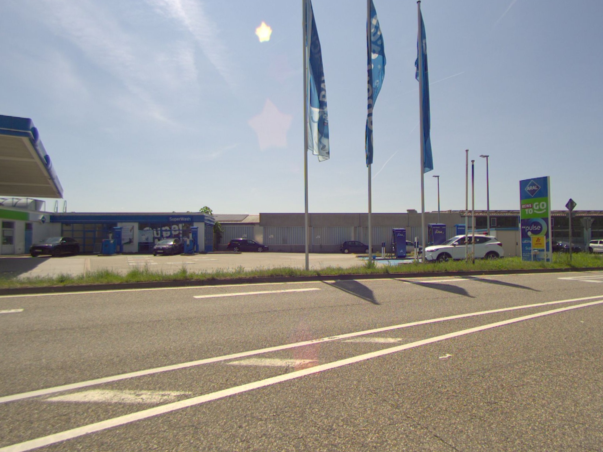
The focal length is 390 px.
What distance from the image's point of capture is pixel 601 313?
6.91m

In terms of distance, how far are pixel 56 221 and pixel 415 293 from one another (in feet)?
129

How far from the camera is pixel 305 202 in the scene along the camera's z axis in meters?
12.6

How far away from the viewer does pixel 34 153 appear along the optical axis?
18061 millimetres

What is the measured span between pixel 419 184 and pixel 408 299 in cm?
789

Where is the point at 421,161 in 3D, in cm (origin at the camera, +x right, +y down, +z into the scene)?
(465, -242, 1507)

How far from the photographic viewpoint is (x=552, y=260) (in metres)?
15.9

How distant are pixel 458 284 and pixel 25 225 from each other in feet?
122

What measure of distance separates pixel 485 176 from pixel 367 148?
13.6 m

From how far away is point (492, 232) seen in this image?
25652 millimetres

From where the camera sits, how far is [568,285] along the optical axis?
1014cm

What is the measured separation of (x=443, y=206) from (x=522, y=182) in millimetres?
36133

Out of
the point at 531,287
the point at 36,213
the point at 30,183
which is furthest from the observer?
the point at 36,213

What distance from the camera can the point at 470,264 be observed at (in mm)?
13947

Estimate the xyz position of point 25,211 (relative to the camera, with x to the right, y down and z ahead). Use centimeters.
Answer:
(-2409, -122, 3394)

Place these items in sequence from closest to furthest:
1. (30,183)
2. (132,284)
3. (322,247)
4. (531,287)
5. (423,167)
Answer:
(132,284) < (531,287) < (423,167) < (30,183) < (322,247)

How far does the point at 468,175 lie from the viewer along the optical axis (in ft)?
52.8

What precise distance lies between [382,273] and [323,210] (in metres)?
35.2

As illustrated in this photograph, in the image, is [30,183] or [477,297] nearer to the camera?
[477,297]

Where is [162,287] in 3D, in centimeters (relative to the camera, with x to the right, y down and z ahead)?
(-311, 131, 868)

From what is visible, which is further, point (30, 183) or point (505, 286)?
point (30, 183)

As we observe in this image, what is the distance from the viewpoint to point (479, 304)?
7.34 m
